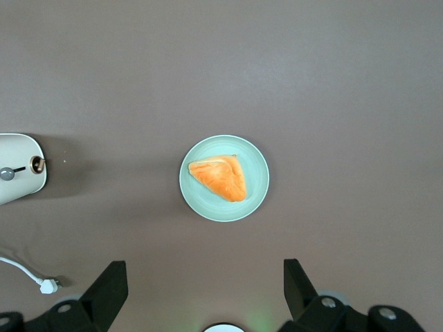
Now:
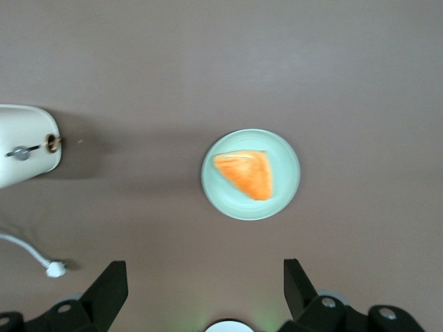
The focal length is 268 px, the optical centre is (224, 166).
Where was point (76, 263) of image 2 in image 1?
[68, 280]
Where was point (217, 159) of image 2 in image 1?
[191, 166]
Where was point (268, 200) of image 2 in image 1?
[243, 200]
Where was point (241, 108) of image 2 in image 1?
[210, 117]
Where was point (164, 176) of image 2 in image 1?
[144, 186]
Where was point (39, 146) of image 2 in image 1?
[25, 167]
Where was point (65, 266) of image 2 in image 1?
[57, 283]
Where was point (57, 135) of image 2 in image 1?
[41, 156]
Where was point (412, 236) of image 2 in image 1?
[385, 223]
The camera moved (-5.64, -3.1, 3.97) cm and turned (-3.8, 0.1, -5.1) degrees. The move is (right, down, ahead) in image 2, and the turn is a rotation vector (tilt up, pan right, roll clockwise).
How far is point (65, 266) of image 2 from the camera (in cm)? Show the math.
In image 1: (57, 283)
Lens distortion: small
Corrected for the turn = (57, 283) rotated by (3.8, -0.1, 5.1) degrees = (52, 248)
Disparity in y = 248 − 266 = -18 px
Pixels from centre = 248 − 166 = 82 px
Depth = (focal length × move down − pixels from centre × move ahead) / disparity = (268 × (-3.1) − 82 × 3.97) / (-18) = (-830.8 − 325.54) / (-18) = -1156.34 / (-18) = 64.2 cm
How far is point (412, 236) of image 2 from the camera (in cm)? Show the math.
In image 1: (385, 223)
Lens distortion: small
Corrected for the turn = (385, 223) rotated by (3.8, -0.1, 5.1) degrees = (377, 218)
Disparity in x = 377 − 412 = -35 px
Pixels from centre = 377 − 224 = 153 px
Depth = (focal length × move right − pixels from centre × move ahead) / disparity = (268 × (-5.64) − 153 × 3.97) / (-35) = (-1511.52 − 607.41) / (-35) = -2118.93 / (-35) = 60.5 cm
